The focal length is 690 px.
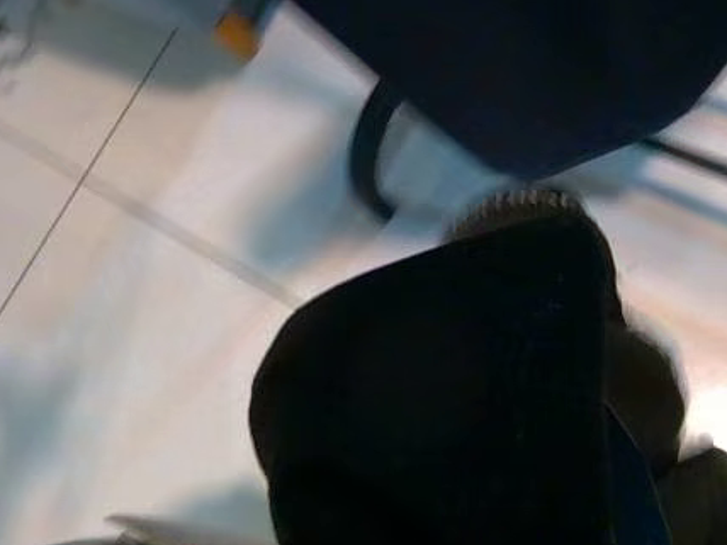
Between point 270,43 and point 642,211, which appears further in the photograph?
point 270,43

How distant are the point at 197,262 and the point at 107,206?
0.527 ft

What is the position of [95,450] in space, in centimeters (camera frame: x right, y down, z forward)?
(-29.3, 19.5, 80.2)

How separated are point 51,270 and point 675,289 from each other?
0.725 m

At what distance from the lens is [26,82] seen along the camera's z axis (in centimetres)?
99.7

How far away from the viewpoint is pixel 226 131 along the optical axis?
2.768 ft

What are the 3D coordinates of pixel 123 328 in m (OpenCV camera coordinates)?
(-0.276, 0.063, 0.827)

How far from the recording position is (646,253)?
0.575 metres

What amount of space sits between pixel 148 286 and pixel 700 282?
60.0 centimetres

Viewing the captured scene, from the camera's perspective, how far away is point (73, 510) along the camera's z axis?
0.799 m

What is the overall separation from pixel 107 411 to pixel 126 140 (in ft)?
1.104

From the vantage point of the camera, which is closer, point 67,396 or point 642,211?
point 642,211

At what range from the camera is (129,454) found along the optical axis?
78.3 centimetres

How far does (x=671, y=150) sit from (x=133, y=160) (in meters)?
0.640

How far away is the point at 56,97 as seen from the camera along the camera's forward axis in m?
0.965

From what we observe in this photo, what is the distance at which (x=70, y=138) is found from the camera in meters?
0.931

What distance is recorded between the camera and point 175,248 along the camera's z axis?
32.62 inches

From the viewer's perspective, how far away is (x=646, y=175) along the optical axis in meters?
0.590

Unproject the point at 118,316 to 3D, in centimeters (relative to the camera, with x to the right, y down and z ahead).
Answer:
(-28.4, 5.0, 83.4)

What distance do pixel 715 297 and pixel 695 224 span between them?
0.212 feet
